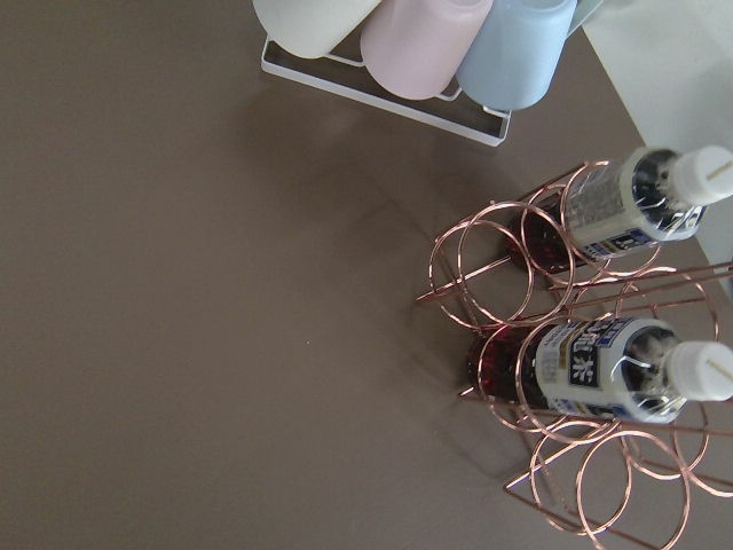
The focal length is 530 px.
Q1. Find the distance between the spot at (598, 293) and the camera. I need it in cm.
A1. Roughly 52.9 cm from the viewpoint.

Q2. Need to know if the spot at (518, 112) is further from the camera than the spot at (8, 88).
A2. Yes.

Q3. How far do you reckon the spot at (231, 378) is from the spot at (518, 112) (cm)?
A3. It comes to 37.2 cm.

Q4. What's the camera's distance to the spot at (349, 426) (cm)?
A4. About 44.9 cm from the camera.

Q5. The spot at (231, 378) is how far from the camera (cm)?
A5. Its depth is about 43.0 cm.

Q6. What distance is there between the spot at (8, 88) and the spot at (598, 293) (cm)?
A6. About 54.9 cm.

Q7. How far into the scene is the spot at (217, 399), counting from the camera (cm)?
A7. Somewhere near 42.5 cm.

